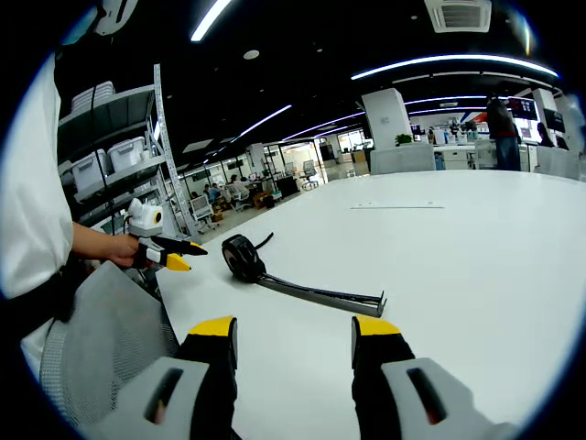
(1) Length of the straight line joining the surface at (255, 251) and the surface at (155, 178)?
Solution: 1.62 meters.
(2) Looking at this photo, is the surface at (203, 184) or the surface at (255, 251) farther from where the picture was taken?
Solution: The surface at (203, 184).
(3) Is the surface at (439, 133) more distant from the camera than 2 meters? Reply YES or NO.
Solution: YES.
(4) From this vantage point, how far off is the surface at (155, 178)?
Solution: 1.36 meters.
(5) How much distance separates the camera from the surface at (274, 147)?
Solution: 5.13 meters.
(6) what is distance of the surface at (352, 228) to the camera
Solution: 0.45 meters.
